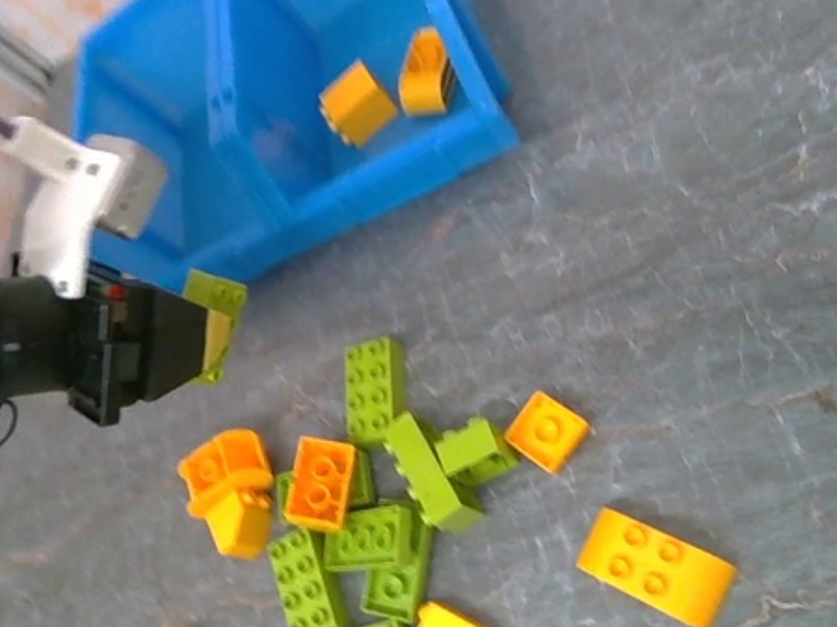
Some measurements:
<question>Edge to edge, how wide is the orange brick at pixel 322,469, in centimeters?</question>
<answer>3.4</answer>
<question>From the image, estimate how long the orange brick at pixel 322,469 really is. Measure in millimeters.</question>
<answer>52</answer>
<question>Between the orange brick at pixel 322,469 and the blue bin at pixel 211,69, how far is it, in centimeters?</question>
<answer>27.1</answer>
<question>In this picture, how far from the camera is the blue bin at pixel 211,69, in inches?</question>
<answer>18.7</answer>
